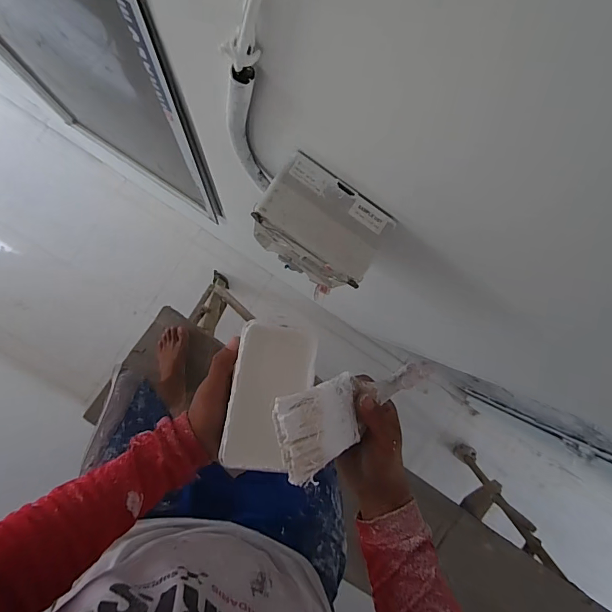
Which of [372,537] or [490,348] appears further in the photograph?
[490,348]

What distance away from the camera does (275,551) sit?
55.0 centimetres

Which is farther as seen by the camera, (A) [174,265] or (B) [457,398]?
(B) [457,398]

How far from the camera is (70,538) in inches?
14.13

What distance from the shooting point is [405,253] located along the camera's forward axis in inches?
67.89

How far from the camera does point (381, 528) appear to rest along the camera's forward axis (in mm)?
421

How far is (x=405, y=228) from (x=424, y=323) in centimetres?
40.7

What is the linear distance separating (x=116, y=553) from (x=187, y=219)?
6.325ft

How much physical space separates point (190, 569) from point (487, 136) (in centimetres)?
142.6

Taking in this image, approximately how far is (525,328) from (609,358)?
303 millimetres

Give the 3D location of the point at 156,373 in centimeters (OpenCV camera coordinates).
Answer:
(-43.6, 19.6, 119.1)

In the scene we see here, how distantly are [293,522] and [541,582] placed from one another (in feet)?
4.079

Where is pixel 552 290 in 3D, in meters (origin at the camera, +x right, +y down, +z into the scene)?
(0.719, -0.046, 1.193)

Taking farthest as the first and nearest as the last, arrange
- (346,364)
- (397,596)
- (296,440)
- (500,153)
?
(346,364) > (500,153) > (397,596) > (296,440)

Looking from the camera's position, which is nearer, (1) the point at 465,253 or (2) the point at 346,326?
(1) the point at 465,253

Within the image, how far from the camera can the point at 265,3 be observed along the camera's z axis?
680 millimetres

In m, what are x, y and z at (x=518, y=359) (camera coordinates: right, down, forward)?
(0.713, 0.179, 1.373)

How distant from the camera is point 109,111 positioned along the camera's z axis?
4.574ft

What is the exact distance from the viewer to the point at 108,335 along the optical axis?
2353 mm

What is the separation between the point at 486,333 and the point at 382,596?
1224 millimetres

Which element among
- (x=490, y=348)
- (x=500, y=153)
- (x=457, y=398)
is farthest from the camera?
(x=457, y=398)

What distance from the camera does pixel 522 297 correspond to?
51.84 inches

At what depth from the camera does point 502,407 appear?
6.865ft
